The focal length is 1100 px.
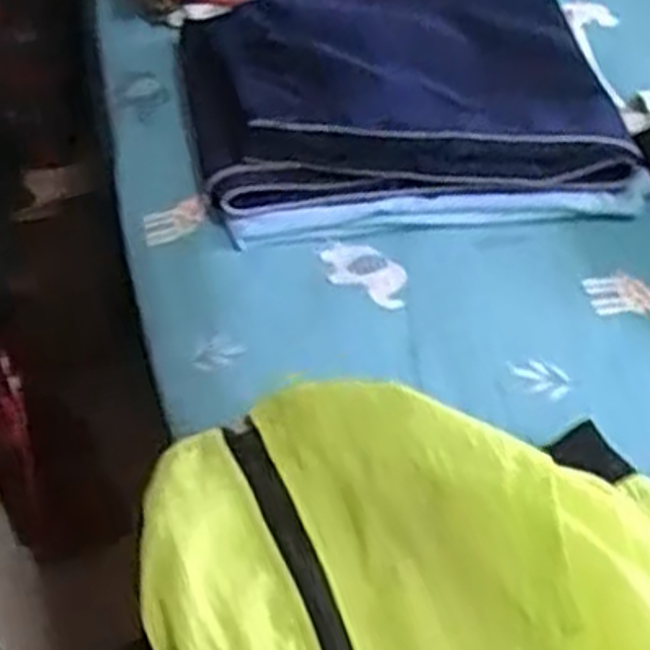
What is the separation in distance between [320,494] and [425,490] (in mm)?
63

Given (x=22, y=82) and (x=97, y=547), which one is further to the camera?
(x=97, y=547)

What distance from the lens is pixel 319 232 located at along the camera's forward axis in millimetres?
739

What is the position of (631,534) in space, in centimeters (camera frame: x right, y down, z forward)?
(14.7, 10.0, 53.5)

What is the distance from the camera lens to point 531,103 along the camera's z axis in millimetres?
858

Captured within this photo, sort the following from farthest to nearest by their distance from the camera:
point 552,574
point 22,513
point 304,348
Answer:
1. point 22,513
2. point 304,348
3. point 552,574

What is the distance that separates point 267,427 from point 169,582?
11.1 centimetres

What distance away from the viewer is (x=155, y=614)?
55.4 centimetres

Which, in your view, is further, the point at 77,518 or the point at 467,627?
the point at 77,518

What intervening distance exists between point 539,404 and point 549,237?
0.454 ft

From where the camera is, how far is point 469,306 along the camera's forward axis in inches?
28.58

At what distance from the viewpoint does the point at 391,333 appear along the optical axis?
2.337 feet

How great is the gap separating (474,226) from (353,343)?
4.86 inches

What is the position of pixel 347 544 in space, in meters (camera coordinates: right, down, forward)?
(0.012, 0.114, 0.582)

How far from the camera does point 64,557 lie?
1.20 meters

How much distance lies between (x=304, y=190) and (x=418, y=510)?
26.8 centimetres

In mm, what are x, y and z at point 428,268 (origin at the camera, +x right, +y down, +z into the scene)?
(70, -38, 740)

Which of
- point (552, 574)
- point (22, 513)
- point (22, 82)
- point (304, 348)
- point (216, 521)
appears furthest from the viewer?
point (22, 513)

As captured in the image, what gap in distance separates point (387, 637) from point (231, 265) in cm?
26.9

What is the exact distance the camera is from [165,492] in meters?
0.60

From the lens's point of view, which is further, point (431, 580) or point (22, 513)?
point (22, 513)

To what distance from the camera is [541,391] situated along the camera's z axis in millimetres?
665

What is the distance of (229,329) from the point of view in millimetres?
697
